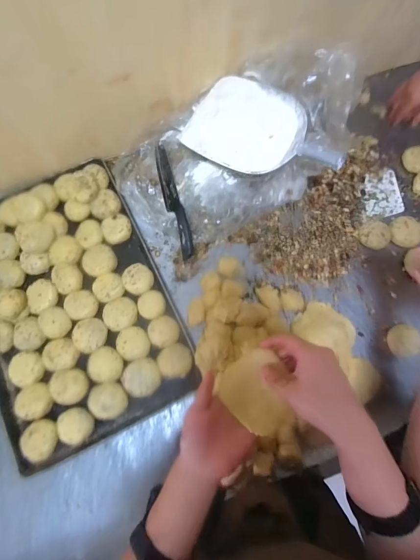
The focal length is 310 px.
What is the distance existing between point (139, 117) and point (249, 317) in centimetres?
48.6

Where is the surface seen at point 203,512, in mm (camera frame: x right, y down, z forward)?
(-7, 271, 359)

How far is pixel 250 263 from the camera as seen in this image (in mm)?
694

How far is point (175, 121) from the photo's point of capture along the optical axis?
0.685m

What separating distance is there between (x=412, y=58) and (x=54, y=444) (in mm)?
1198

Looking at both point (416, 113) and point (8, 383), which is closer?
point (8, 383)

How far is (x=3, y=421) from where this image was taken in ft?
2.003

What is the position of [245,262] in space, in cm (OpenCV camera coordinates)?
(8.0, -3.9, 69.3)

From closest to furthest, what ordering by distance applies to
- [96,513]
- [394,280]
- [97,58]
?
[97,58]
[96,513]
[394,280]

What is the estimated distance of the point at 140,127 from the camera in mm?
684

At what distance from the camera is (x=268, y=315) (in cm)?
63.2

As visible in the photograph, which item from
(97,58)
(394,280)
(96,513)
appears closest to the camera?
(97,58)

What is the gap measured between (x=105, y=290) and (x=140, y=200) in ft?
0.694

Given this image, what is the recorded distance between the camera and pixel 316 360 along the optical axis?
13.89 inches

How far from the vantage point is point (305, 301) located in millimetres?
672

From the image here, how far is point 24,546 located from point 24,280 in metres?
0.510

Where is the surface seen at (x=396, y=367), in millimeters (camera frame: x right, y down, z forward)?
(377, 178, 624)

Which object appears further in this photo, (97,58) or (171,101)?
(171,101)

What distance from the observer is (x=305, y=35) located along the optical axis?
0.614 metres

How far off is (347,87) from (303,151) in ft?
0.533

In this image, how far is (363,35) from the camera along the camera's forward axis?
66.6cm

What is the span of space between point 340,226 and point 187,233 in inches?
13.53
